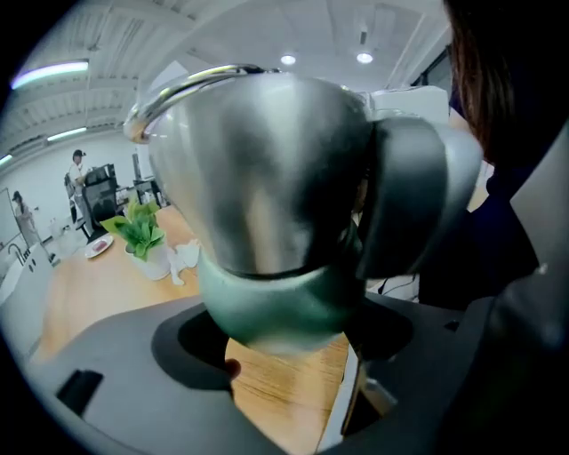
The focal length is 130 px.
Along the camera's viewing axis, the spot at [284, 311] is 0.043 m out.
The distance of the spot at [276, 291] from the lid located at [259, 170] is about 0.037 m.
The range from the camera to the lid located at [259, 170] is 0.031 m.
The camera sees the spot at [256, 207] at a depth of 0.034 m.
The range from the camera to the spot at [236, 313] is 0.045 m.
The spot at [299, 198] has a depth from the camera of 0.034 m.
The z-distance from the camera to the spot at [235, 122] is 0.026 m.
